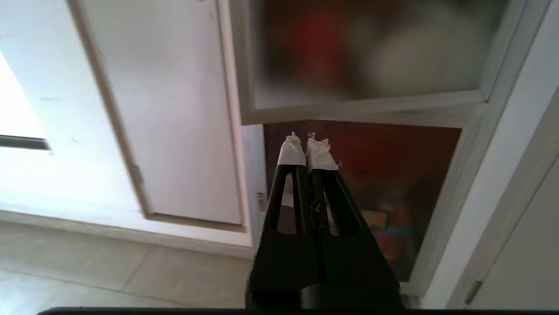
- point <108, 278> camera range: 1411 millimeters.
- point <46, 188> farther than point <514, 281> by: 882 millimeters.
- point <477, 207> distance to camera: 785 millimeters.
